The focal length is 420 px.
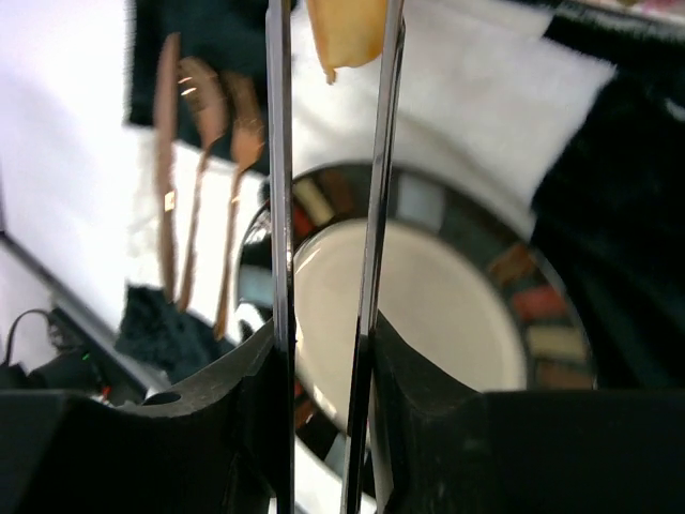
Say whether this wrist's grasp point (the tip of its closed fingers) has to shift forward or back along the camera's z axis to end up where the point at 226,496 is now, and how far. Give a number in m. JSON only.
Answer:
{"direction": "back", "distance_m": 0.082}

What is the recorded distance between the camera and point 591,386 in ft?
0.57

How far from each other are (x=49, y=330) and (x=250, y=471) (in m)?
0.62

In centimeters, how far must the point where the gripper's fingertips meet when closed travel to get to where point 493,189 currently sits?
9.1

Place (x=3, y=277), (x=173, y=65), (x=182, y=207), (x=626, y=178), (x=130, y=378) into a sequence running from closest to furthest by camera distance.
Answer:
(x=626, y=178) → (x=173, y=65) → (x=182, y=207) → (x=130, y=378) → (x=3, y=277)

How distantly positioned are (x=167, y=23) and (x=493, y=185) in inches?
9.28

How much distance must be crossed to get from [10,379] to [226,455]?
51.9cm

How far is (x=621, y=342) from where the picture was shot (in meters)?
0.18

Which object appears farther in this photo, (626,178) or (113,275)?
(113,275)

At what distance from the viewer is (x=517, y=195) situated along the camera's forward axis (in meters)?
0.18

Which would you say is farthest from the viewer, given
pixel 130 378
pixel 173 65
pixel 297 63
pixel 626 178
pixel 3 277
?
pixel 3 277

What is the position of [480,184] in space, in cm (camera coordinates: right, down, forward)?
(5.9, -3.3, 18.5)

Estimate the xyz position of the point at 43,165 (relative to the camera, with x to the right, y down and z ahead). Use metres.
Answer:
(-0.325, -0.102, 0.452)

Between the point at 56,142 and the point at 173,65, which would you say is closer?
the point at 173,65

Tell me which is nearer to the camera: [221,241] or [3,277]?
[221,241]

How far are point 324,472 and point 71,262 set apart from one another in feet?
1.24

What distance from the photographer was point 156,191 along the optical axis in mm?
333

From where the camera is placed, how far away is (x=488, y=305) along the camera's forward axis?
0.678 ft

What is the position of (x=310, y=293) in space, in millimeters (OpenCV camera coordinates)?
(-22, 22, 275)

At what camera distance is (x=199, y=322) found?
364 millimetres

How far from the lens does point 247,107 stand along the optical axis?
257mm

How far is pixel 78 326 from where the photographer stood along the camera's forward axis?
0.52 m

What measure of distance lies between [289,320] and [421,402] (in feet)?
0.21

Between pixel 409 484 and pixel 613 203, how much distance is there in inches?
5.80

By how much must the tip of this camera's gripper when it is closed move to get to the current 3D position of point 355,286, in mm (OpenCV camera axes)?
(12, -3, 104)

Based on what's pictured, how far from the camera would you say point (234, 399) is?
0.235 feet

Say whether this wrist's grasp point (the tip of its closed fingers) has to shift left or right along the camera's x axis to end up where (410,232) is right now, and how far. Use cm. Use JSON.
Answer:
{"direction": "right", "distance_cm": 3.9}
